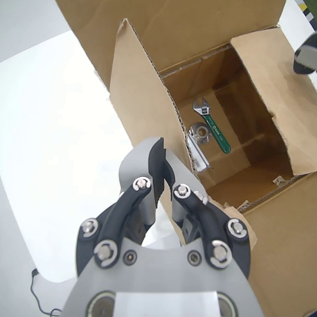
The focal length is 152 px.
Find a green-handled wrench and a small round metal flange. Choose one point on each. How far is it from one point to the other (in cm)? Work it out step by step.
Green-handled wrench: at (212, 128), depth ≈ 37.1 cm
Small round metal flange: at (200, 133), depth ≈ 37.5 cm
Gap in the image plane ≈ 3.1 cm
Depth gap = 37.5 − 37.1 = 0.4 cm
Distance = √(gap in the image plane² + depth gap²) = √(3.1² + 0.4²) = 3.1 cm
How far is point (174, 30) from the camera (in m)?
0.182
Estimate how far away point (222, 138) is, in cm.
36.9
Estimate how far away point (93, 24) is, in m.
0.143
